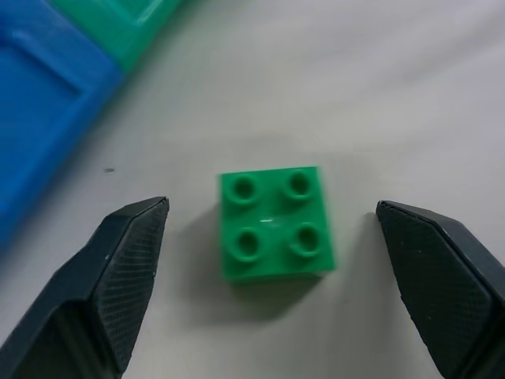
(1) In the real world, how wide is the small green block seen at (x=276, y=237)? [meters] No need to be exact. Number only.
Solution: 0.03
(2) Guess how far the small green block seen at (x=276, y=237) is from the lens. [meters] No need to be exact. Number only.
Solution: 0.09
